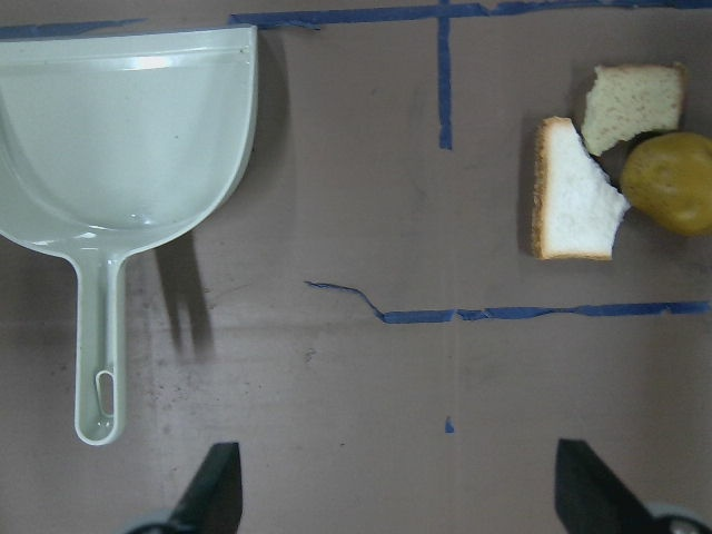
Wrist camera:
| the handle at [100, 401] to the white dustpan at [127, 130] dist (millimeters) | 209 |
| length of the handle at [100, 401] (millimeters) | 133 |
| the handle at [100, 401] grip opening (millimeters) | 31 |
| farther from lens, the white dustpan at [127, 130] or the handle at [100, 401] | white dustpan |
